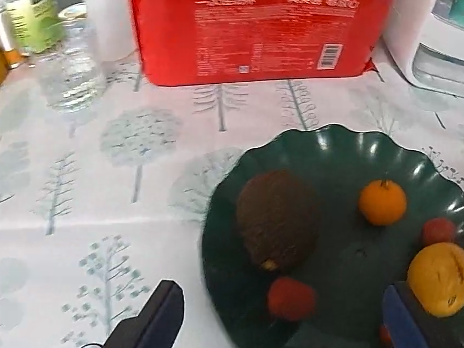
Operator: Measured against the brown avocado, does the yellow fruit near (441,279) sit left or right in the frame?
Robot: right
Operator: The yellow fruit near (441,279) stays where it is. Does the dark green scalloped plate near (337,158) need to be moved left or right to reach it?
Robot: right
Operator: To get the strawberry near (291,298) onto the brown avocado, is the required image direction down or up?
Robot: up
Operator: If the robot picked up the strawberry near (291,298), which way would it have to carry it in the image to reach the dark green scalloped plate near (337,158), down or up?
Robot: up
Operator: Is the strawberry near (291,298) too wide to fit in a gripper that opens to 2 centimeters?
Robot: Yes.
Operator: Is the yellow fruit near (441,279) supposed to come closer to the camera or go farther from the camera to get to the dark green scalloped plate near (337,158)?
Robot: farther
